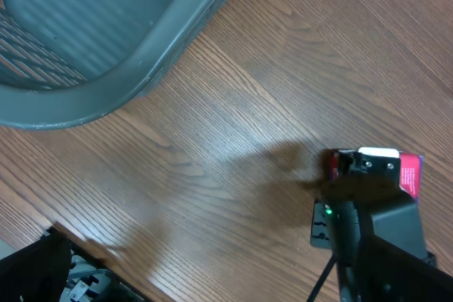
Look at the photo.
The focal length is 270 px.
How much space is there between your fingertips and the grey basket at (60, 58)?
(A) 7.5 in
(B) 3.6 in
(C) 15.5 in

C

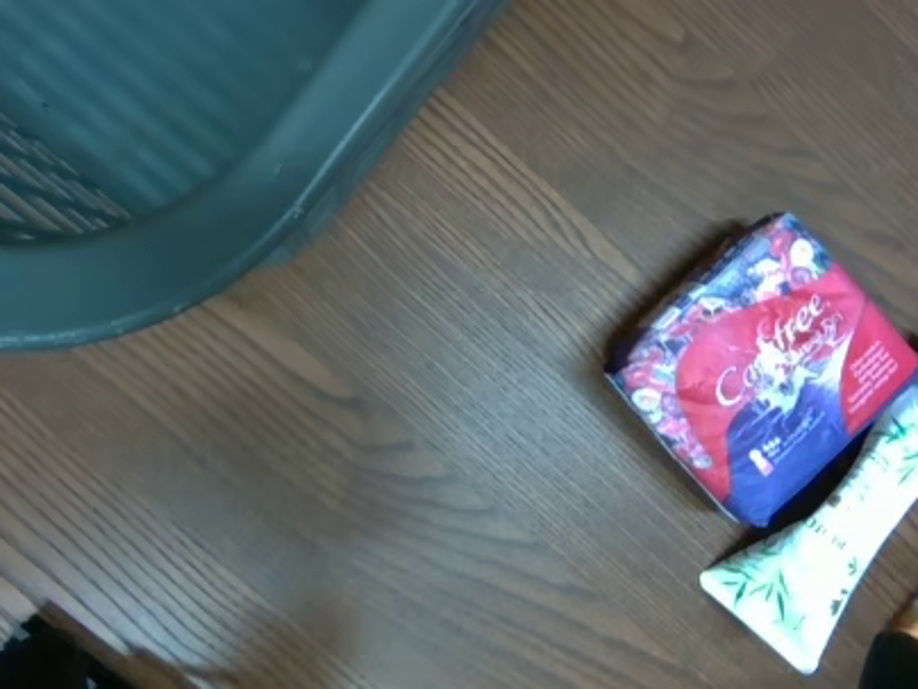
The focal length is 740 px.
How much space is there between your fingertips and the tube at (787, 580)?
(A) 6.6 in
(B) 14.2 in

B

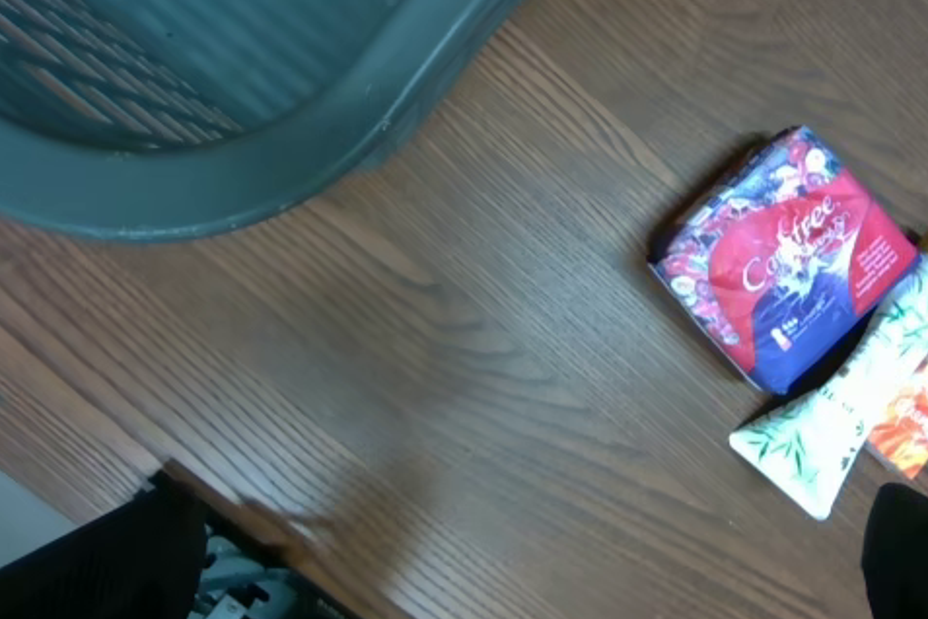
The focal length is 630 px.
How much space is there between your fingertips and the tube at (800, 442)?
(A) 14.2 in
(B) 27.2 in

A

